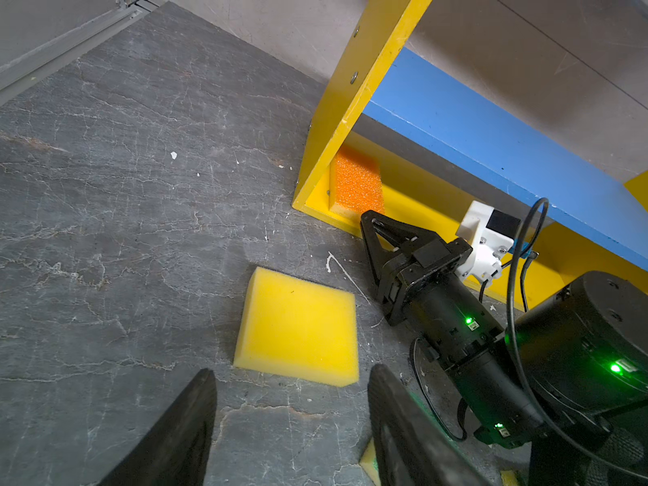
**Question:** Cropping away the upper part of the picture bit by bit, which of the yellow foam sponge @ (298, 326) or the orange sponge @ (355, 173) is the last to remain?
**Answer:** The yellow foam sponge

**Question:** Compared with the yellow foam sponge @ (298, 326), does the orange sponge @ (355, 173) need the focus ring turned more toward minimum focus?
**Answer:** No

